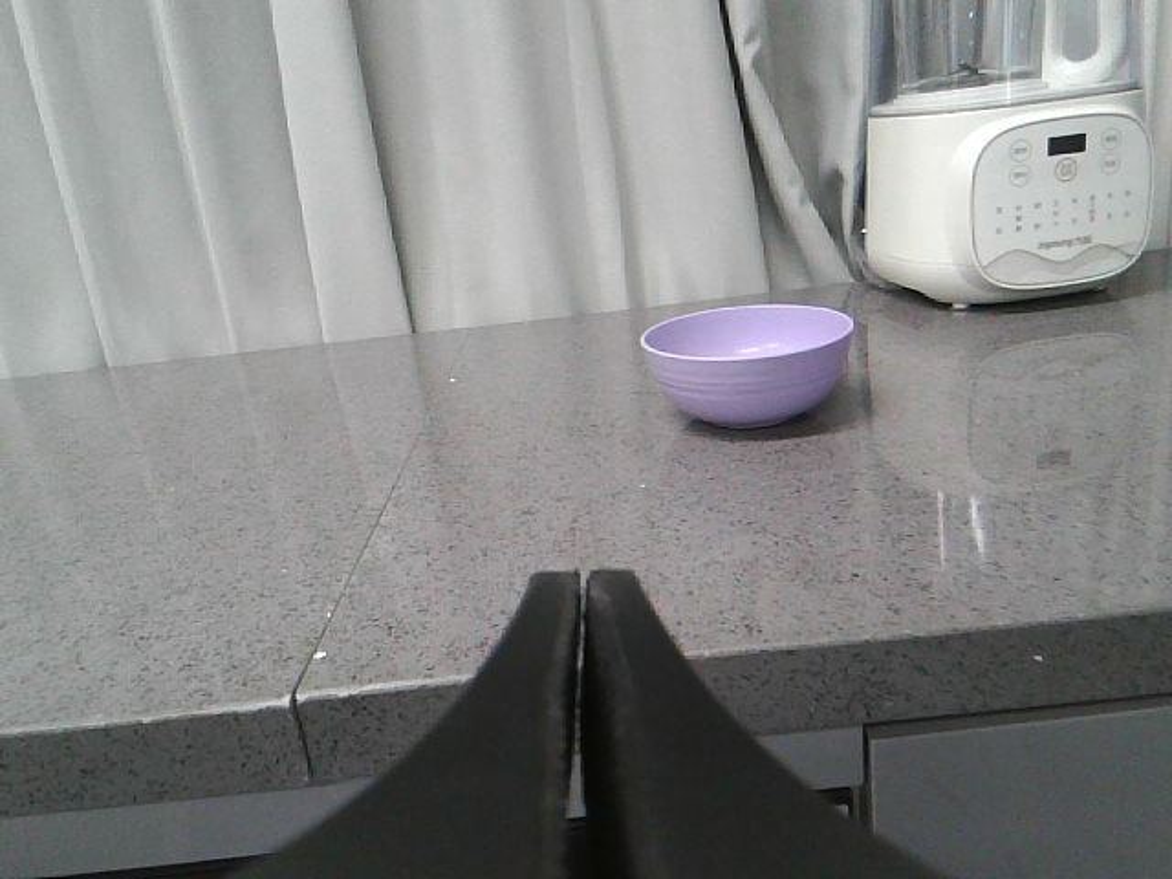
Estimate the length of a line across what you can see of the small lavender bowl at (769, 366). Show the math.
Physical span ≈ 11.7 cm
Opposite edges: (651, 366), (845, 366)
Span in pixels = 845 − 651 = 194 px
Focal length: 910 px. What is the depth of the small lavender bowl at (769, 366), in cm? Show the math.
Distance = focal length × physical span ÷ span in pixels = 910 × 11.7 ÷ 194 = 54.9 cm
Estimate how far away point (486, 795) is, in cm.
6.9
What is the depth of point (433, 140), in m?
0.939
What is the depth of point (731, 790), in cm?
7.1
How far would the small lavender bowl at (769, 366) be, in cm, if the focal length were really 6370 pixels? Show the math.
Distance = focal length × physical span ÷ span in pixels = 6370 × 11.7 ÷ 194 = 384.2 cm
